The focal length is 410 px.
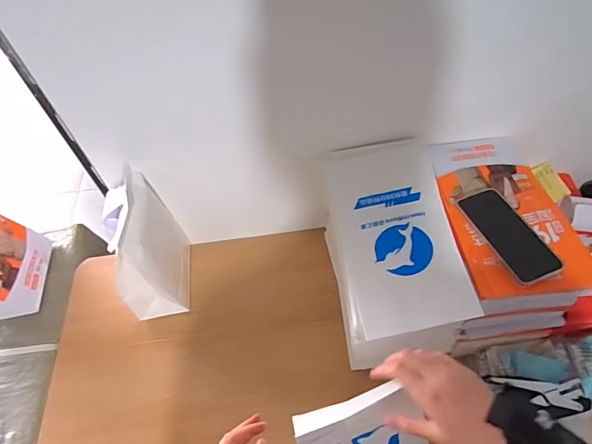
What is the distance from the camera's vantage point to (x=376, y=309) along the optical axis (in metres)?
0.53

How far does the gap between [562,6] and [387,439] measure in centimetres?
102.9

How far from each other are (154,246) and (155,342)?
0.18 metres

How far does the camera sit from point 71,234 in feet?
2.85

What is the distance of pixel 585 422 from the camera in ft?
2.03

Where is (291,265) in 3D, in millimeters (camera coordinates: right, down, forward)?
(-7, 85, 811)

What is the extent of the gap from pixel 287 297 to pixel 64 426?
0.39 metres

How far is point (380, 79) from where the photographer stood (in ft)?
2.00

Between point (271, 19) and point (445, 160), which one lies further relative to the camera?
point (445, 160)

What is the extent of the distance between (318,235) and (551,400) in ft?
1.55

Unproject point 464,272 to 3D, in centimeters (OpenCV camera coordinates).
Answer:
(22.5, 6.6, 53.7)

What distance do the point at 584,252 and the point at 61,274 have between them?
2.876 feet

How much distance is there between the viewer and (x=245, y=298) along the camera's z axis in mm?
771

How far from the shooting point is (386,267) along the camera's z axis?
558 mm

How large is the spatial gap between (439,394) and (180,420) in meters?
0.44

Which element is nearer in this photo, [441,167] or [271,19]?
[271,19]

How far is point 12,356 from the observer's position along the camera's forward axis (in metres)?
0.73

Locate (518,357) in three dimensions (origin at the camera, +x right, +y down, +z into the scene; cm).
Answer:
(35.5, 21.5, 64.4)

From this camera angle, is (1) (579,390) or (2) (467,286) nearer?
(2) (467,286)

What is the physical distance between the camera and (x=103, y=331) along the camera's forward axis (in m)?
0.71

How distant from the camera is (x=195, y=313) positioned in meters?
0.74

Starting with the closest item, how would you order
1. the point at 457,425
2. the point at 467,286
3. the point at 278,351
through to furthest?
the point at 457,425, the point at 467,286, the point at 278,351

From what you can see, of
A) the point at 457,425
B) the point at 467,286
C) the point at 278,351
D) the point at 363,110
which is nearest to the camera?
the point at 457,425
